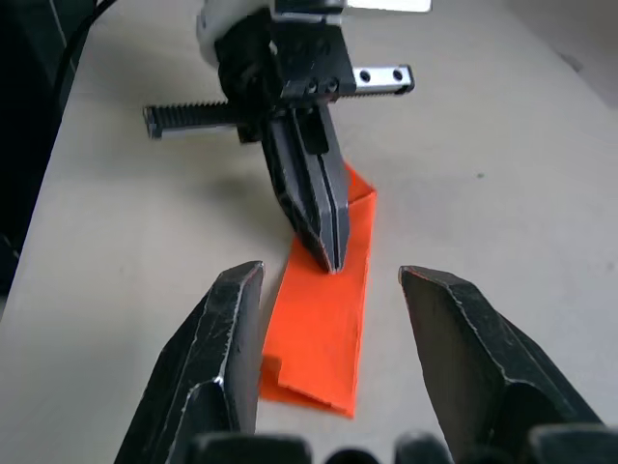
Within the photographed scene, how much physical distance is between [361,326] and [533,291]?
0.091 m

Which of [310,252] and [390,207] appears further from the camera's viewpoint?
[390,207]

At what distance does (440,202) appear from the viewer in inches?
8.36

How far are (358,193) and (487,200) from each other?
78mm

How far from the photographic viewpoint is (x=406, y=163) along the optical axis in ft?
0.744

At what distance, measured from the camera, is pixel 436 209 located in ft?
0.685

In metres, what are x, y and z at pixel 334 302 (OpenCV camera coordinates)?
(0.011, 0.032, 0.166)

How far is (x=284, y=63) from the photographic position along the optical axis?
14.7 centimetres

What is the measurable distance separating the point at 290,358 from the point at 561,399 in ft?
0.344

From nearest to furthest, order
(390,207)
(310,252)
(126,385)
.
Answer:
(126,385) → (310,252) → (390,207)

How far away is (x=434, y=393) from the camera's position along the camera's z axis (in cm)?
8.2

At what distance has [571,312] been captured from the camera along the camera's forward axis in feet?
0.589

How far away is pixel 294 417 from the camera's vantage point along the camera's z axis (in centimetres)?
13.8

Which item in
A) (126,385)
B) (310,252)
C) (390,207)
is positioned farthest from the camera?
(390,207)

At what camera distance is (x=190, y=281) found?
0.166 metres

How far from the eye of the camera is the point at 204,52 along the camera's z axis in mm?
181

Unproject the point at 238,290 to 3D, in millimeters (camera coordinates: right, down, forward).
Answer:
(-14, 12, 76)

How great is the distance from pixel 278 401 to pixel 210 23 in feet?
0.528

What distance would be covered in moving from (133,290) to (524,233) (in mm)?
200

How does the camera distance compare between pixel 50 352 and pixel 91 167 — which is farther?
pixel 91 167

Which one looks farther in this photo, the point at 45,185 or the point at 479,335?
the point at 45,185

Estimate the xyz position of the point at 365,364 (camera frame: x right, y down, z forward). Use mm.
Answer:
(23, 55, 154)

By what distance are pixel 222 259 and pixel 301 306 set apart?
43mm
